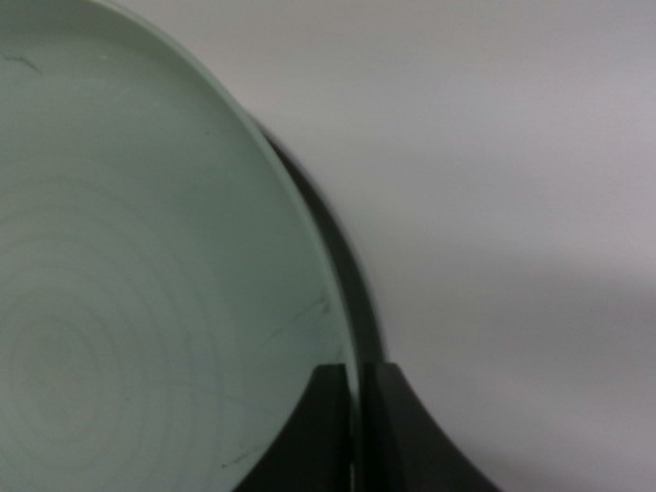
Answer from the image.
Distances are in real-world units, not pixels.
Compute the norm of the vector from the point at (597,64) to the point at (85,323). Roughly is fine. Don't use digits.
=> fifteen centimetres
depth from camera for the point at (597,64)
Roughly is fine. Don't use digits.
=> sixteen centimetres
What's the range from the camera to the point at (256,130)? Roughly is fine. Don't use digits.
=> eighteen centimetres
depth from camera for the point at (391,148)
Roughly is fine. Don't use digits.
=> seventeen centimetres
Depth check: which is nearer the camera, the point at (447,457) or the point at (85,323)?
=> the point at (447,457)
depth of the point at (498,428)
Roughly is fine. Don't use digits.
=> seventeen centimetres
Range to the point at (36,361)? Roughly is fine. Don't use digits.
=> sixteen centimetres
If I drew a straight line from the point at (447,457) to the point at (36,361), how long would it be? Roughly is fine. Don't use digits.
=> twelve centimetres
